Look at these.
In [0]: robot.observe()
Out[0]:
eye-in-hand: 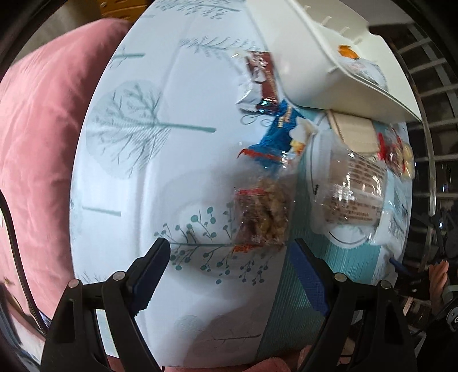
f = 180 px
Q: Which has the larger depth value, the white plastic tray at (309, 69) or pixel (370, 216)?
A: pixel (370, 216)
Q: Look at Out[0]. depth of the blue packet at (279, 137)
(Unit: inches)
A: approximately 5.8 in
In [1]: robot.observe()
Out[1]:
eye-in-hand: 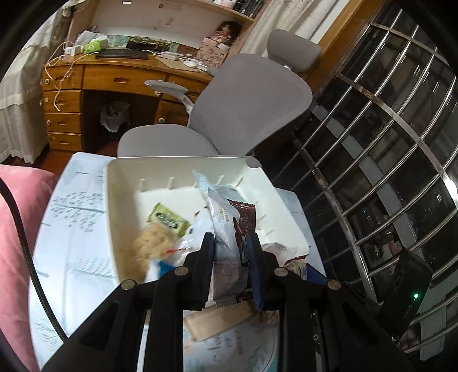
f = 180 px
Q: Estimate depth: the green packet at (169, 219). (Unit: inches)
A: approximately 11.7 in
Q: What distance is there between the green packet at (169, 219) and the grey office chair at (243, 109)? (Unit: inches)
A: approximately 21.6 in
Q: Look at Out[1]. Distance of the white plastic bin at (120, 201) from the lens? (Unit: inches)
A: approximately 11.2 in
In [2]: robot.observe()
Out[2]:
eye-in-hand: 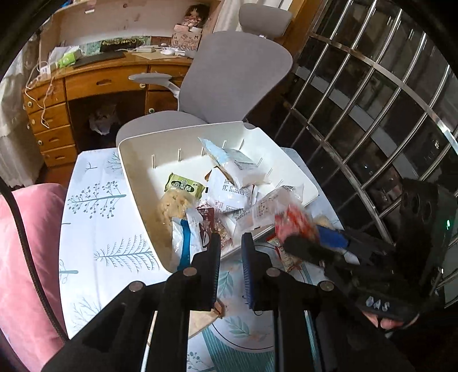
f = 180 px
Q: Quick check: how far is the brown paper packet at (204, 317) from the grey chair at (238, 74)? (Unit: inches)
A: approximately 30.4 in
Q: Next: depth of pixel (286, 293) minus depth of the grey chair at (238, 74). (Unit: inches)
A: approximately -21.1 in
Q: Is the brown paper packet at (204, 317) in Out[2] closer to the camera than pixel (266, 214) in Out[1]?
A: yes
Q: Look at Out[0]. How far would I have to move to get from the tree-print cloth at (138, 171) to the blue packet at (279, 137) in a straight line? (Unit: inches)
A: approximately 5.0 in
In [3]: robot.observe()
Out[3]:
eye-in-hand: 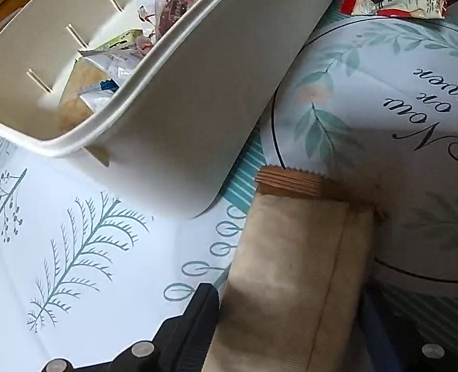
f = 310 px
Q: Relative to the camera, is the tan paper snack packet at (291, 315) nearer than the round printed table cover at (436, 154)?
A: yes
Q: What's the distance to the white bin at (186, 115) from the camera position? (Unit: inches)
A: approximately 3.9 in
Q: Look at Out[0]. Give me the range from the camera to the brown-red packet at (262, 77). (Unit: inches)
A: approximately 5.7 in
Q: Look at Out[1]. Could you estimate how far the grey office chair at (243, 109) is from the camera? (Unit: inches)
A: approximately 25.7 in
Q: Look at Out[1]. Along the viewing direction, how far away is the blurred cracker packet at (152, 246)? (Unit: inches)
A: approximately 9.5 in
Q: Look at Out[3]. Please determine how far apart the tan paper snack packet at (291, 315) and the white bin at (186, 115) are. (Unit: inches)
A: approximately 3.1 in
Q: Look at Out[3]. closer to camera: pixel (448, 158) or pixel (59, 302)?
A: pixel (448, 158)
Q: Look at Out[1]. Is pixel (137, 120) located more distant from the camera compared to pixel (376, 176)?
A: yes
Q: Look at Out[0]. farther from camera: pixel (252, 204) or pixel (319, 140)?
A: pixel (319, 140)
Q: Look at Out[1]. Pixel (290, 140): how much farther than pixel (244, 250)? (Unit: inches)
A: approximately 26.5 in
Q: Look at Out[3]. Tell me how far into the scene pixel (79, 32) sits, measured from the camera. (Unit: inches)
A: approximately 10.4 in
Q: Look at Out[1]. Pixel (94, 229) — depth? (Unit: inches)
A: approximately 9.3 in
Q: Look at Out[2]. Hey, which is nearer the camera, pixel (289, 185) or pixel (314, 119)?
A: pixel (289, 185)
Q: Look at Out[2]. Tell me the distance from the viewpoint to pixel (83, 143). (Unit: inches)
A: approximately 34.9 in
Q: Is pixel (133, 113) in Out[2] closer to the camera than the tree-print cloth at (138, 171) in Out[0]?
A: no
